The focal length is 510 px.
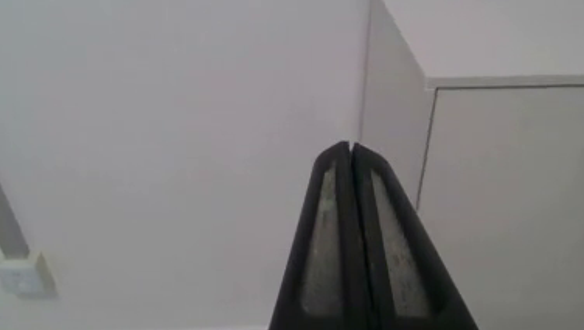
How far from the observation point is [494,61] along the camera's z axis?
367 millimetres

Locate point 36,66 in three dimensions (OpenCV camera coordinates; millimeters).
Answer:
(-301, -116, 610)

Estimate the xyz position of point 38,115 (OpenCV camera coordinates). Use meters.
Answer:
(-0.318, -0.061, 0.647)

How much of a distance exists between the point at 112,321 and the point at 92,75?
1.520 ft

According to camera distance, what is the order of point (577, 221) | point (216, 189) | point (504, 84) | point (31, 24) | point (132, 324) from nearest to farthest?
point (504, 84) → point (577, 221) → point (31, 24) → point (216, 189) → point (132, 324)

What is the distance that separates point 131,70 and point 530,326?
53.8 cm

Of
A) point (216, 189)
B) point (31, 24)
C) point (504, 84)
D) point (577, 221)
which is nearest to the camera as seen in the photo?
point (504, 84)

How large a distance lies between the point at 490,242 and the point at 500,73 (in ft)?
0.531

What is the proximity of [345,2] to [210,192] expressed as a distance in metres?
0.319

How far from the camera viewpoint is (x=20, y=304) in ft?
2.769

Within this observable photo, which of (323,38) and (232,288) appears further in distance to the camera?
(232,288)

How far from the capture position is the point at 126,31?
0.590m

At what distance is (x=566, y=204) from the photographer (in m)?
0.424

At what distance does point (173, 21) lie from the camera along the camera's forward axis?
585 mm

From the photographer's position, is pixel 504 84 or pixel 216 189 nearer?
pixel 504 84

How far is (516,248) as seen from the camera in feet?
1.475

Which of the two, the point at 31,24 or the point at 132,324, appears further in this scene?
the point at 132,324

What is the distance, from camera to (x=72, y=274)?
80.8 centimetres

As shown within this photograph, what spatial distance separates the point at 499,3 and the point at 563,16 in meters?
0.058

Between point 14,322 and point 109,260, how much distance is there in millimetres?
238

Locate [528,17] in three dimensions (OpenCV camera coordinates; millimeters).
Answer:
(211, -130, 446)

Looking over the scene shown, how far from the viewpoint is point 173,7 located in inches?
22.69

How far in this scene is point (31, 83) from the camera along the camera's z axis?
62.2cm
